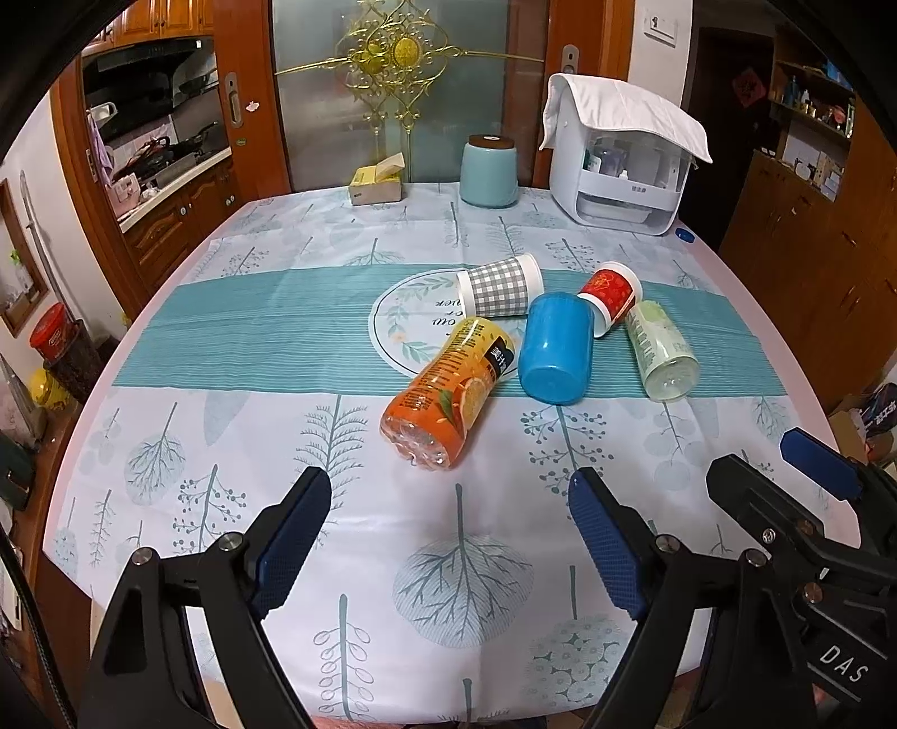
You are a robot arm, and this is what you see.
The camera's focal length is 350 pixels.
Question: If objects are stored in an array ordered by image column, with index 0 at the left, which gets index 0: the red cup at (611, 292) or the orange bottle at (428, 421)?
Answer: the orange bottle

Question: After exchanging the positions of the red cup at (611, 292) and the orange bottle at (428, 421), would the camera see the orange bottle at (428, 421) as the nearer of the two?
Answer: no

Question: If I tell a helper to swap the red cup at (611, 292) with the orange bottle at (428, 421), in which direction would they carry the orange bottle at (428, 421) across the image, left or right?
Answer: right

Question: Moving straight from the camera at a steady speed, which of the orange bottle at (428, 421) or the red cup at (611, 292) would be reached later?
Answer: the red cup

